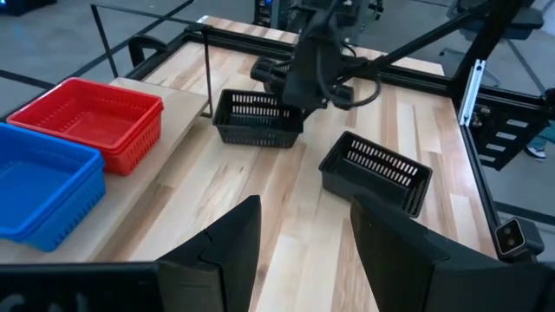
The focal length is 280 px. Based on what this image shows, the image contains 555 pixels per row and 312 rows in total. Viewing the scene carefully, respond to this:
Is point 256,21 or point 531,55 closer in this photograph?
point 256,21

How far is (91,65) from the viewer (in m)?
2.199

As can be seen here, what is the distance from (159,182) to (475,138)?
2.720 feet

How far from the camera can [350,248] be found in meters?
0.406

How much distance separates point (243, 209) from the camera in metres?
0.091

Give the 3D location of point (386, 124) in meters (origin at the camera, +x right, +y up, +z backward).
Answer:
(0.236, 0.077, -0.623)

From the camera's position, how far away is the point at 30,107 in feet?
1.249

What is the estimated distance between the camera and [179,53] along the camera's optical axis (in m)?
0.739

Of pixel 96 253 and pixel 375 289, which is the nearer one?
pixel 375 289

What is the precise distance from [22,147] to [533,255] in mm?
693

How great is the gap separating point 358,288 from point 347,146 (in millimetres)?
249

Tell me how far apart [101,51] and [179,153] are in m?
2.486

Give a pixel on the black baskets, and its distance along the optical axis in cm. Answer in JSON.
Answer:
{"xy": [371, 178], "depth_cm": 50.6}

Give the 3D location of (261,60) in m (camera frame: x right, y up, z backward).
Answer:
(-0.032, 0.169, -0.482)

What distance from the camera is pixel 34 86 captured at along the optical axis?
196.7 centimetres

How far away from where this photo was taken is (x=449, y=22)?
2.052 feet

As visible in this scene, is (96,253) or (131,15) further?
(131,15)

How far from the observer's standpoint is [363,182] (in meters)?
0.499
